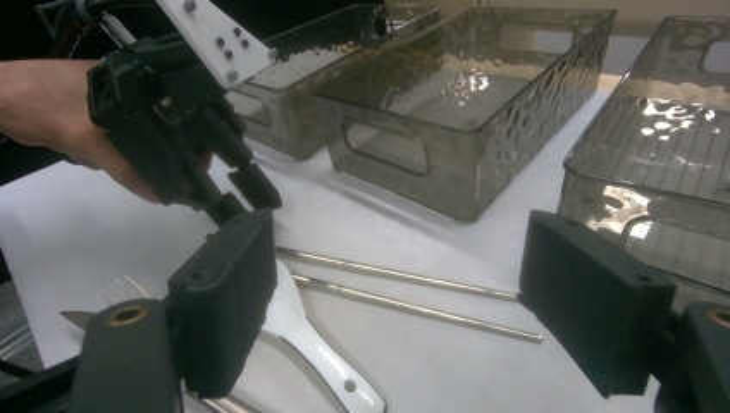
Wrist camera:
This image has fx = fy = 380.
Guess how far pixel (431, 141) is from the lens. about 244 mm
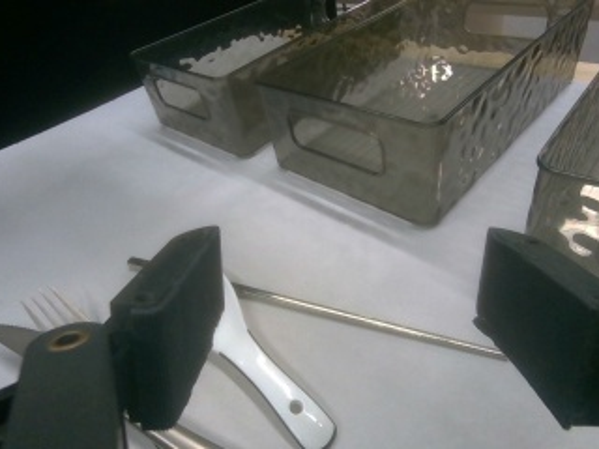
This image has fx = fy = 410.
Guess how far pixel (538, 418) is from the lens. about 168 mm
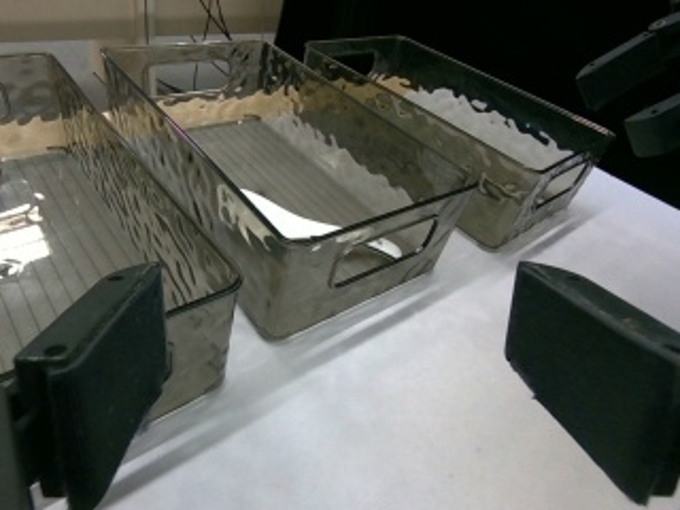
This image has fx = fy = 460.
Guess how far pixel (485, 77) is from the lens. about 492 mm
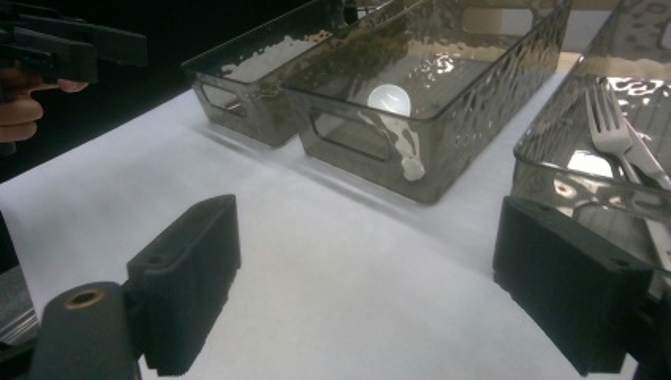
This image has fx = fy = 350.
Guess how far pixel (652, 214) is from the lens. about 146 mm
